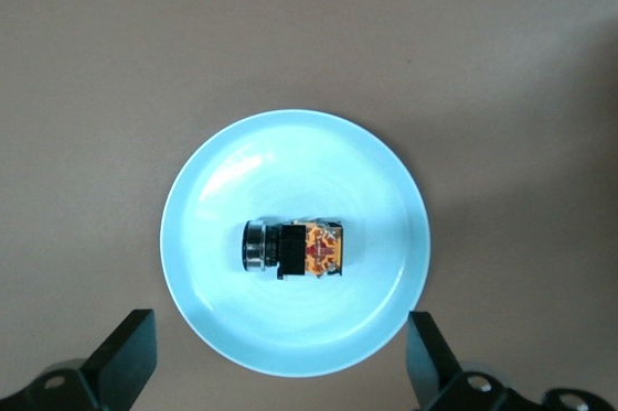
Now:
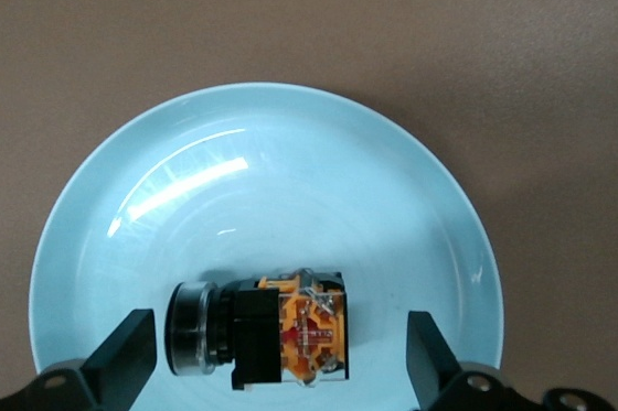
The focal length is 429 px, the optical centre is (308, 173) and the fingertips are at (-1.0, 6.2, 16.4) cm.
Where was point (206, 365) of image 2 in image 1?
[264, 265]
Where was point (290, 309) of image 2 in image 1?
[311, 235]
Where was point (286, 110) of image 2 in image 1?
[313, 125]
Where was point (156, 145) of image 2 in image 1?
[234, 143]
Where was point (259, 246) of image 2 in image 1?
[293, 203]
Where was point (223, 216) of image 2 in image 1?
[273, 185]
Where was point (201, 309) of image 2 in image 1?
[262, 234]
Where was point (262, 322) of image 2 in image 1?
[296, 242]
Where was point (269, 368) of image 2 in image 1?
[298, 267]
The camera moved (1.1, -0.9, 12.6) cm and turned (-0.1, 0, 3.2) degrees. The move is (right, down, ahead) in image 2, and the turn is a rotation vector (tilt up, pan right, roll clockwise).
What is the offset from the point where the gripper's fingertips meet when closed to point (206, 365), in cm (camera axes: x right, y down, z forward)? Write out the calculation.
In image 1: (264, 265)
Lens distortion: small
Without the rotation = (264, 265) rotated by (0.1, 0, -3.2) degrees = (269, 267)
Shift in y = 267 - 365 = -98 px
Pixels from centre = 267 - 173 = 94 px
Depth = (focal length * move down - pixels from centre * move ahead) / shift = (429 * (-0.9) - 94 * 12.6) / (-98) = (-386.1 - 1184.4) / (-98) = -1570.5 / (-98) = 16.0 cm
Right of the camera = (x - centre x) * depth / focal length = (206 - 308) * 16.0 / 429 = -3.8 cm
Down from the camera = (y - centre y) * depth / focal length = (365 - 173) * 16.0 / 429 = 7.2 cm
From the fingertips = (right, down, depth) - fingertips = (-3.8, 7.2, 16.0) - (-1.0, 6.2, 16.4) = (-2.8, 1.0, -0.4) cm
Would closing now pinch that exact spot? maybe
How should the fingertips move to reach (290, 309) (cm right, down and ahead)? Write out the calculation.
In image 1: (311, 235)
Lens distortion: small
Without the rotation = (311, 235) rotated by (0.1, 0, -3.2) degrees = (314, 234)
Shift in y = 234 - 309 = -75 px
Pixels from centre = 234 - 173 = 61 px
Depth = (focal length * move down - pixels from centre * move ahead) / shift = (429 * (-0.9) - 61 * 12.6) / (-75) = (-386.1 - 768.6) / (-75) = -1154.7 / (-75) = 15.4 cm
Right of the camera = (x - centre x) * depth / focal length = (290 - 308) * 15.4 / 429 = -0.6 cm
Down from the camera = (y - centre y) * depth / focal length = (309 - 173) * 15.4 / 429 = 4.9 cm
From the fingertips = (right, down, depth) - fingertips = (-0.6, 4.9, 15.4) - (-1.0, 6.2, 16.4) = (0.4, -1.3, -1.0) cm
Would closing now pinch that exact spot? maybe
